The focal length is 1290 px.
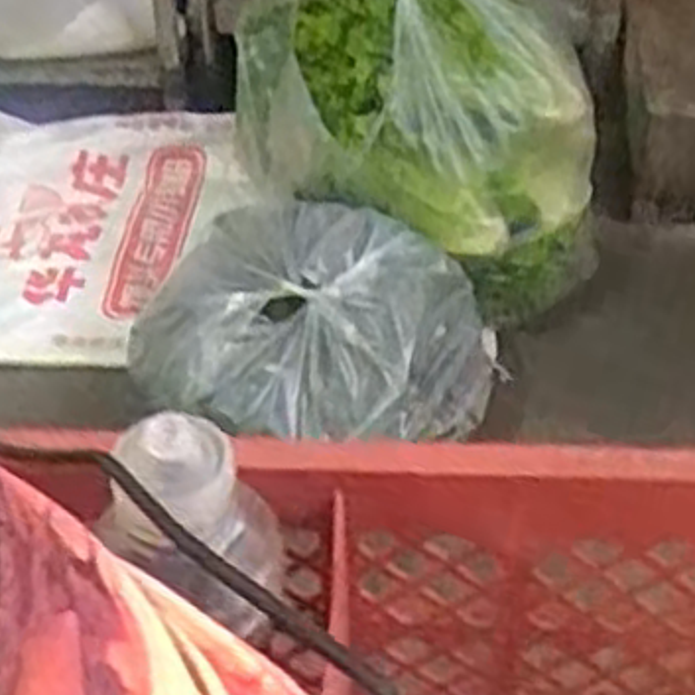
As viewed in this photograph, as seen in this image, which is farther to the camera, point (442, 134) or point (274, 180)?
point (274, 180)

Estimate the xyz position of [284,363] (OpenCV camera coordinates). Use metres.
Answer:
(-0.062, 0.015, 1.259)

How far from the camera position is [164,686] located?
0.249 meters

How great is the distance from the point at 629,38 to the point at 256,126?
1.659 feet

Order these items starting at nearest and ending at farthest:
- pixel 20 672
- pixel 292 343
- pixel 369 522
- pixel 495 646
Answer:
pixel 20 672
pixel 369 522
pixel 495 646
pixel 292 343

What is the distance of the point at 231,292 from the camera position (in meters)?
1.335

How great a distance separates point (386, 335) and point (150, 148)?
58.3cm

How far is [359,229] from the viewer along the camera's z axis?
1.373m

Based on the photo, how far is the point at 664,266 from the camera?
1694 millimetres

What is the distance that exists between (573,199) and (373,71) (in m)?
0.296

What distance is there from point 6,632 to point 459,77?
1203 millimetres

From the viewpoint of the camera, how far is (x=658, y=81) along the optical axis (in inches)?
64.71

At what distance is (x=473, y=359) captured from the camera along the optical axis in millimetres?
1367

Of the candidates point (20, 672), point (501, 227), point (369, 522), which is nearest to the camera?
point (20, 672)

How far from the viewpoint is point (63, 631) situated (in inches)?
9.13

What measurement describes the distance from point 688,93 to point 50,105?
86.6 cm

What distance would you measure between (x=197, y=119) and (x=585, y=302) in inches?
23.09

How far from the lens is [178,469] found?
0.417 m

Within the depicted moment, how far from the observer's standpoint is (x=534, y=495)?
1.594 ft

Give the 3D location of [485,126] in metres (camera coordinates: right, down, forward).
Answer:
(0.148, -0.236, 1.371)

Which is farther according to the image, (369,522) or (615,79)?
(615,79)

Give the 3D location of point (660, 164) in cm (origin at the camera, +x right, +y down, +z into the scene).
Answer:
(40.0, -23.4, 164.2)

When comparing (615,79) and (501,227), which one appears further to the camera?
(615,79)
